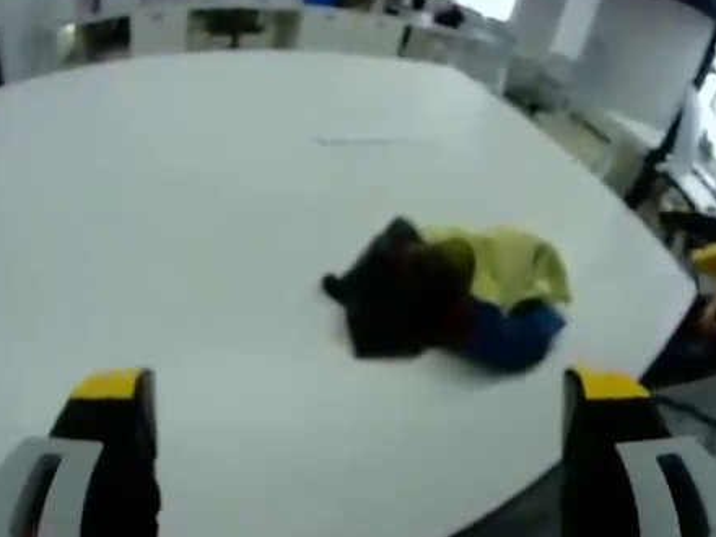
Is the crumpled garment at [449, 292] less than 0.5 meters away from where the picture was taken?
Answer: Yes.
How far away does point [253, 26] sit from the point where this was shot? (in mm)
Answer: ~2491 millimeters.
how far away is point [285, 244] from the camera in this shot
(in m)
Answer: ~0.398 meters.
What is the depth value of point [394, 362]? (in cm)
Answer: ~32.7 centimeters.
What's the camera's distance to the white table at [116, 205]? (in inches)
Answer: ~14.7 inches.
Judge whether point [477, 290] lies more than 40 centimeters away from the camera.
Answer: No.
